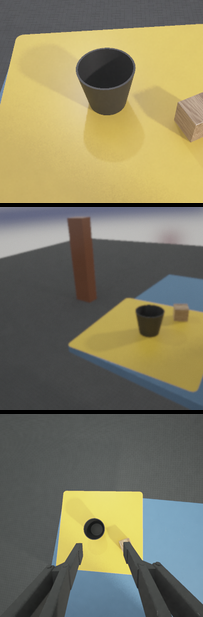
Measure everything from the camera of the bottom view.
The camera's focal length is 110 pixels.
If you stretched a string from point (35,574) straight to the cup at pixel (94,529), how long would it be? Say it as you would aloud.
one hundred ten centimetres
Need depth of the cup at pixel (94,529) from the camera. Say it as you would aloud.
fifty-three centimetres
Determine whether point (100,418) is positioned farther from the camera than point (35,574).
yes
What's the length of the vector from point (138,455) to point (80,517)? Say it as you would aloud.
one hundred thirteen centimetres
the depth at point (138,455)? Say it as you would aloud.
one hundred twenty-eight centimetres
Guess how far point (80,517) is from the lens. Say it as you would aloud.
fifty-five centimetres
